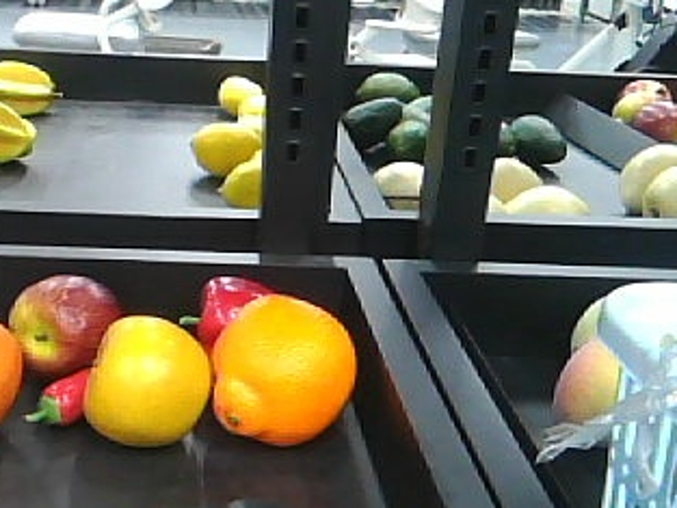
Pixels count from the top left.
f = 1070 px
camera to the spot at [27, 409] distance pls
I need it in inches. 27.5 in
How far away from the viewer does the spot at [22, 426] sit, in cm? 67.7 cm
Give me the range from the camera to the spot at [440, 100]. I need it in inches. 32.8 in
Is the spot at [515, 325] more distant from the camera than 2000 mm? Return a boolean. false
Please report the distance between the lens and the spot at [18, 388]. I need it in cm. 65.8 cm
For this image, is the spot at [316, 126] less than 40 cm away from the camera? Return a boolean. false
